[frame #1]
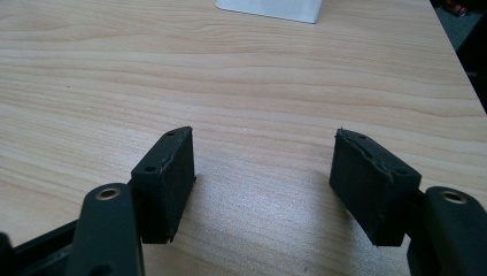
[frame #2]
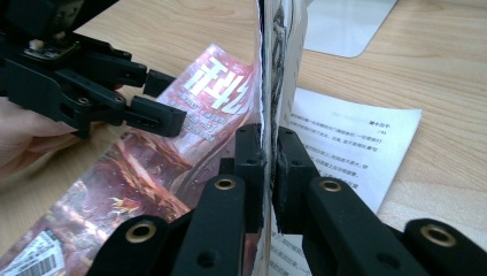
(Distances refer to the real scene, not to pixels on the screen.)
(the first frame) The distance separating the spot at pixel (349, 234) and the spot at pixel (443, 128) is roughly 82 millimetres.
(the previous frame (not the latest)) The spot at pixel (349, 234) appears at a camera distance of 93 millimetres.
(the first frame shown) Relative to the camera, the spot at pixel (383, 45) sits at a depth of 174 millimetres.
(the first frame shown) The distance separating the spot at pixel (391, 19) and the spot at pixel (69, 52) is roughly 238 millimetres.
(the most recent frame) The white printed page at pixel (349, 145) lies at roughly 169 millimetres from the camera.
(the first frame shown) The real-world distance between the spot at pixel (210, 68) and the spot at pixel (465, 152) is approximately 140 millimetres.
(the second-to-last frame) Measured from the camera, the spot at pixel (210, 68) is 155 millimetres away.
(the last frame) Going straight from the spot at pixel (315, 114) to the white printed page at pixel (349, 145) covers 37 millimetres.
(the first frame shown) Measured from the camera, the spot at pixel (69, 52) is 164 millimetres away.
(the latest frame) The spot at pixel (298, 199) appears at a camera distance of 74 millimetres.
